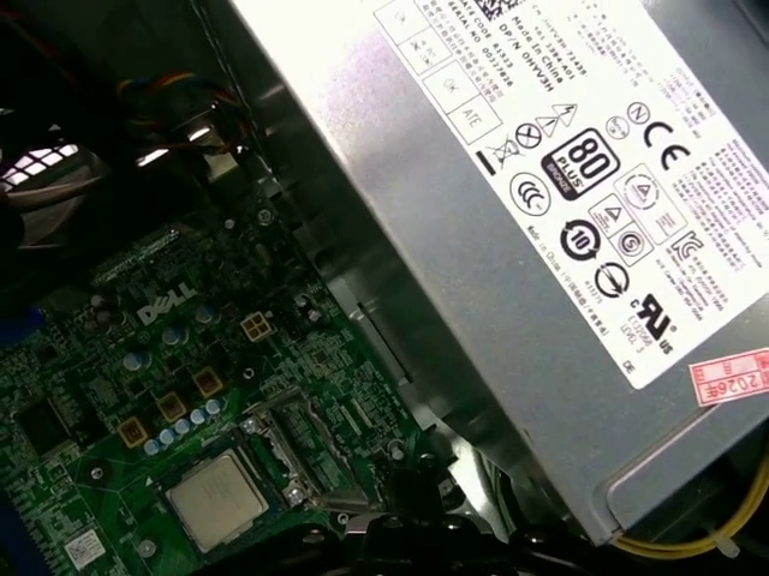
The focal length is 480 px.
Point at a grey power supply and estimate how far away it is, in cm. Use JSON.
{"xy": [529, 241], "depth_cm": 7.7}
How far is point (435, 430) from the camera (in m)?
0.220
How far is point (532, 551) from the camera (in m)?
0.099
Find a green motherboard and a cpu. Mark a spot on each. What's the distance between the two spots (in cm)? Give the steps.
Green motherboard: at (108, 395), depth ≈ 20.4 cm
Cpu: at (216, 501), depth ≈ 19.7 cm
Offset in the image plane ≈ 6.5 cm
Depth offset = 20.4 - 19.7 = 0.7 cm
Distance = sqrt(offset in the image plane^2 + depth offset^2) = sqrt(6.5^2 + 0.7^2) = 6.5 cm
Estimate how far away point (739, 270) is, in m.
0.079
